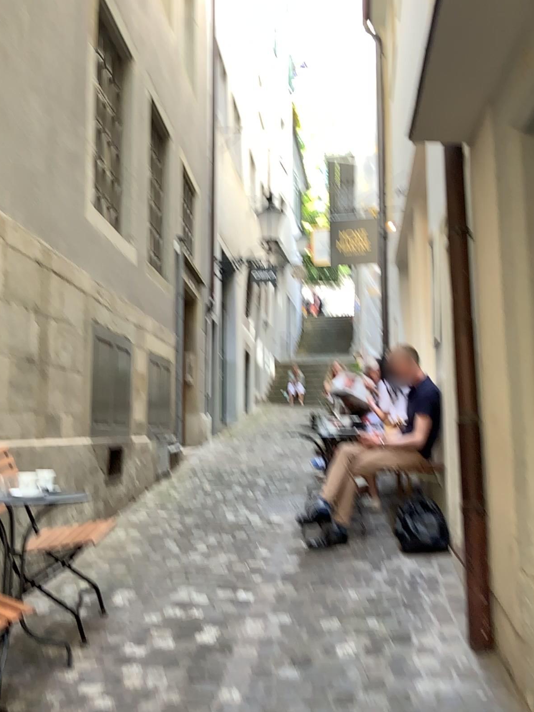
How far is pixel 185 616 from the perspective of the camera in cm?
368

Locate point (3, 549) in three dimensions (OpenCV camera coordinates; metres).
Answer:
(-1.09, 0.80, 2.95)

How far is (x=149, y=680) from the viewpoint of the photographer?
292cm

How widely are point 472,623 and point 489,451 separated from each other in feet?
2.50

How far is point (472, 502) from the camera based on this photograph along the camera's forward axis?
3199mm

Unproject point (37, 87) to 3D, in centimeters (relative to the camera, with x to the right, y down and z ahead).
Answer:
(-137, -160, 427)

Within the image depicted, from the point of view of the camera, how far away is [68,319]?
15.7 ft

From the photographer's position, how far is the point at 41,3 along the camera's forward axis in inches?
168

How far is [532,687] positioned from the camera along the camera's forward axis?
8.30 ft

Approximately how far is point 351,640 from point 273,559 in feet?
4.88

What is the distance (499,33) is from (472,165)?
0.86 meters

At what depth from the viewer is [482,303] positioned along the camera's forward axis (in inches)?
122

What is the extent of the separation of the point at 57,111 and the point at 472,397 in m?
3.18

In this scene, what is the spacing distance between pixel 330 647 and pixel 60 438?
89.8 inches

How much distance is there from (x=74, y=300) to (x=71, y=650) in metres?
2.48

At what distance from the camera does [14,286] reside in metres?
3.94

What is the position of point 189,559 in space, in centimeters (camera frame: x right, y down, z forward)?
(-51, 134, 472)

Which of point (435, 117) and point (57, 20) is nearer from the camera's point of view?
point (435, 117)

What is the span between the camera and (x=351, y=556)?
473 cm
